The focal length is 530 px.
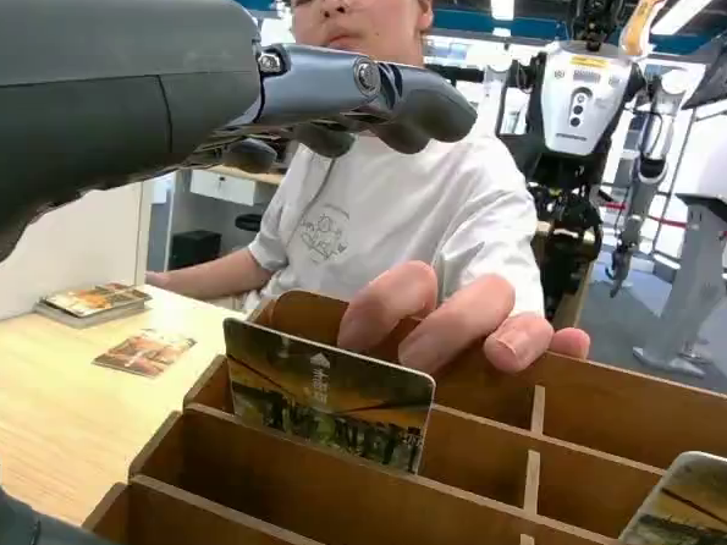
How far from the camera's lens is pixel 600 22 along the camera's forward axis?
1.81 metres

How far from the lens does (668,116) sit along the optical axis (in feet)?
5.81

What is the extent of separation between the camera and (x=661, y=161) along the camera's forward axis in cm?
177.0

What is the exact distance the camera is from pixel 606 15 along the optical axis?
1801mm

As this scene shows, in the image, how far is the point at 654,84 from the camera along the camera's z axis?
1.74 meters
